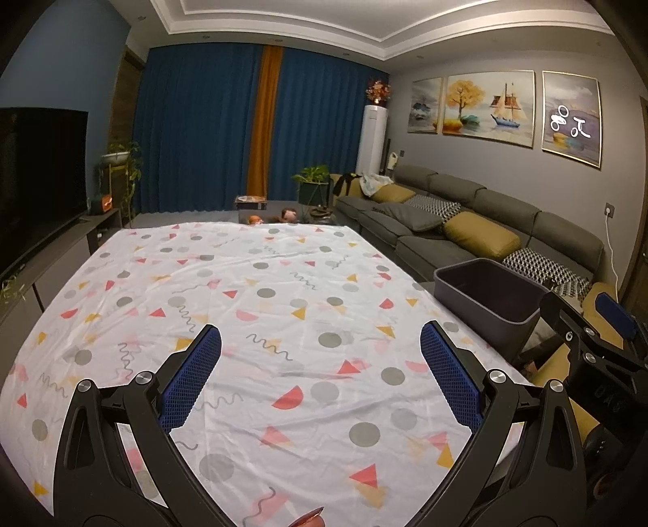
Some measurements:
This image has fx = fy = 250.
* **the surface at (344, 74) depth estimate:** 2.894 m
* **front-most of the surface at (344, 321), the surface at (392, 70):** The surface at (344, 321)
* **the surface at (151, 345) depth estimate:** 0.256 m
* **estimated depth of the surface at (424, 292):** 0.491 m
* **lens-to-surface at (295, 331) distance:** 0.338 m
